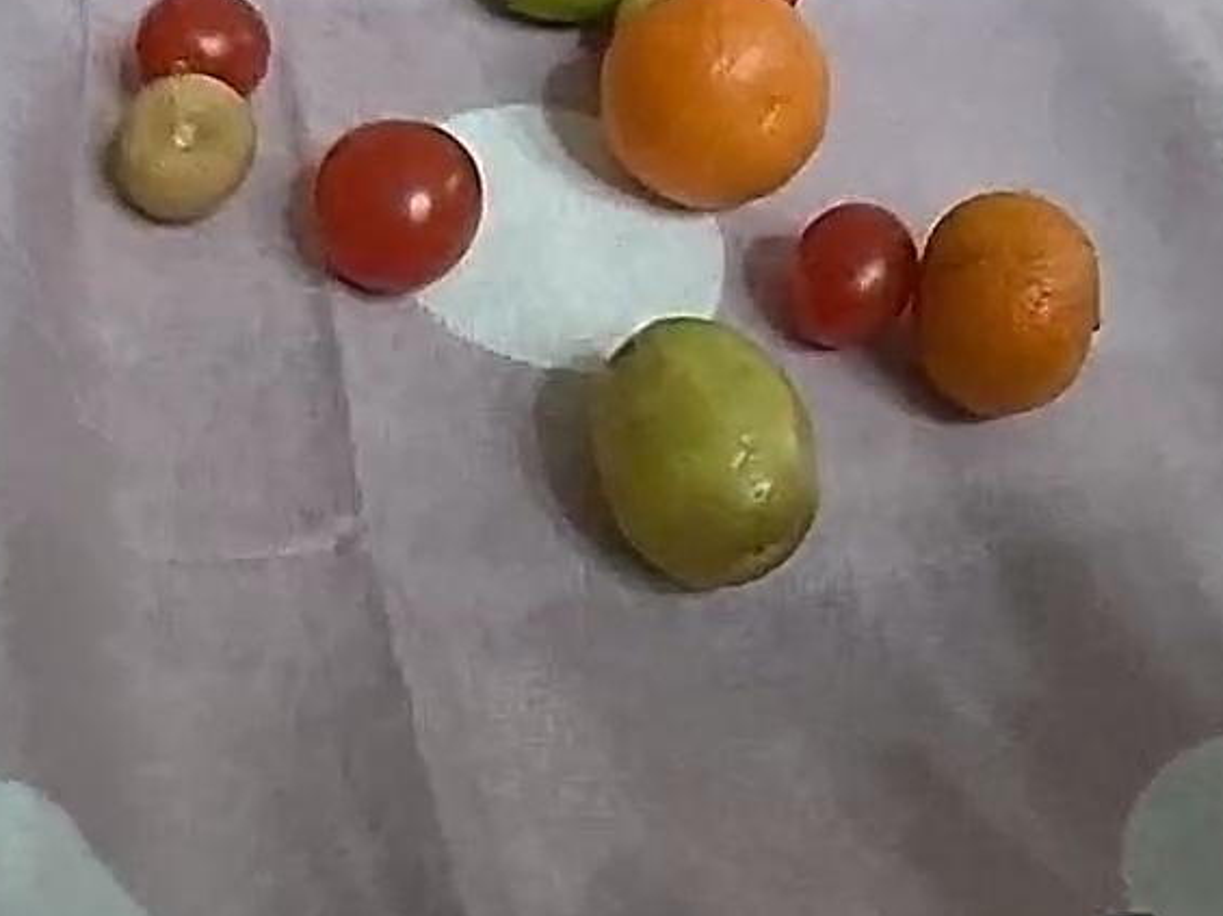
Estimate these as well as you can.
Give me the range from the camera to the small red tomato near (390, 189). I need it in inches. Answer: 8.6 inches
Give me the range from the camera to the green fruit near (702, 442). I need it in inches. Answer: 7.7 inches
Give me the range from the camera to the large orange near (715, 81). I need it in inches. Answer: 9.2 inches
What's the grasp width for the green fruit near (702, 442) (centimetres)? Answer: 3.3 centimetres
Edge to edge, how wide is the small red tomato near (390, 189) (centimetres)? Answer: 2.9 centimetres
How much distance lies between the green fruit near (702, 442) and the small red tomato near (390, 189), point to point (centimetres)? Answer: 7.1 centimetres
